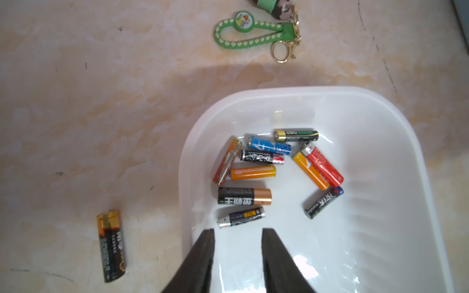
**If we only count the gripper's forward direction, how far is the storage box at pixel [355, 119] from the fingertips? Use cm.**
8.0 centimeters.

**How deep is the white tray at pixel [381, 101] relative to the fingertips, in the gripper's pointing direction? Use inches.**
2.4 inches.

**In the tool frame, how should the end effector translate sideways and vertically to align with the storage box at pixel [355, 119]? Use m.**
Right 0.107 meters, up 0.040 meters.

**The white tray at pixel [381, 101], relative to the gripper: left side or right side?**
Right.

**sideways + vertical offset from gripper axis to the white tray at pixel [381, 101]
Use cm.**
Right 10.8 centimeters, up 6.0 centimeters.

